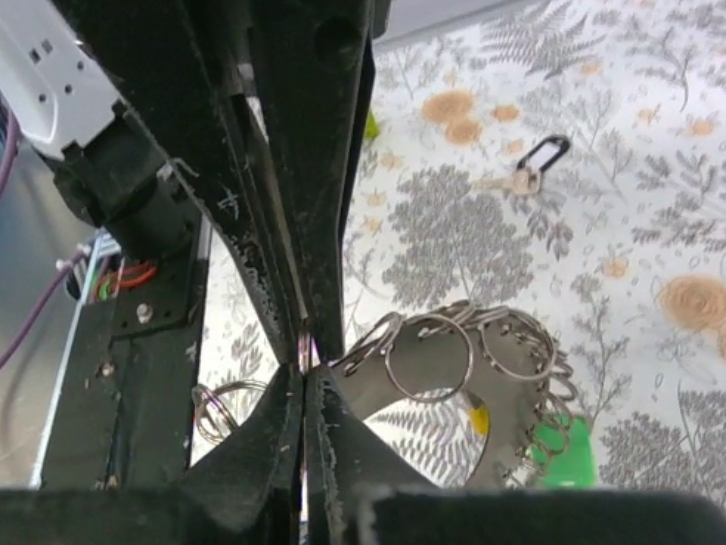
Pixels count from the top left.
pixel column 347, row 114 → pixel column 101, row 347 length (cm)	46
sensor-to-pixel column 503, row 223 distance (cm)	48
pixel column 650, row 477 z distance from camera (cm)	34
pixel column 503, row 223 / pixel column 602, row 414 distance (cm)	16
